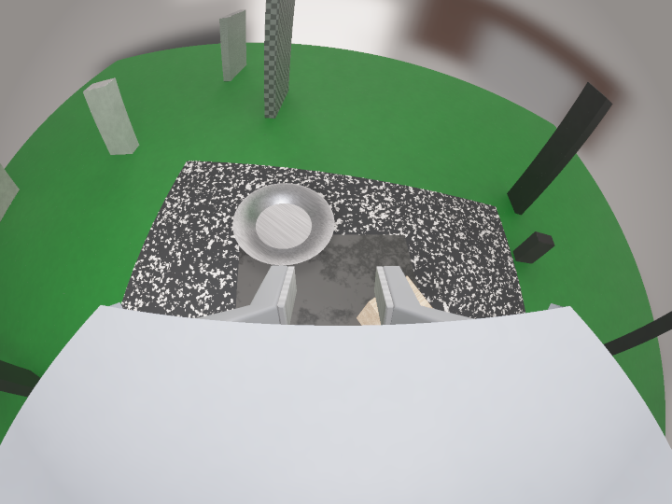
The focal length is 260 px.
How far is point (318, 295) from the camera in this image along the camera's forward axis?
1.237 feet

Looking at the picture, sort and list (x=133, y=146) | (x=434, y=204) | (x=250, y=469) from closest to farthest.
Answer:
(x=250, y=469), (x=434, y=204), (x=133, y=146)

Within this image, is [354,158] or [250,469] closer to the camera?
[250,469]

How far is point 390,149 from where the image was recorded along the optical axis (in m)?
1.965

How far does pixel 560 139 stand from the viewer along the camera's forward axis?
129.1cm

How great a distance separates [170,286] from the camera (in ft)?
1.134

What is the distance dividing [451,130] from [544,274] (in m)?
1.678

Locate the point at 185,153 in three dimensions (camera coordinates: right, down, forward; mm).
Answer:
(-1123, -734, 1658)

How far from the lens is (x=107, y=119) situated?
4.190 ft

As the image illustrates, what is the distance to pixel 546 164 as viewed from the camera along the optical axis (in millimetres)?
1465

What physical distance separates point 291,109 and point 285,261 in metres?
2.163

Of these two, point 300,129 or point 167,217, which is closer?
point 167,217

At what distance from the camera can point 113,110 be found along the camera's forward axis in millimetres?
1230

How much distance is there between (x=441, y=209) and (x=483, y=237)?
10.7cm

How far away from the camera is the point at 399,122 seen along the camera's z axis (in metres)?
2.230

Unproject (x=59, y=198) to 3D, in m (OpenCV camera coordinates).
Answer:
(-2.288, -0.444, 1.291)

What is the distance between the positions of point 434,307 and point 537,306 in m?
1.620
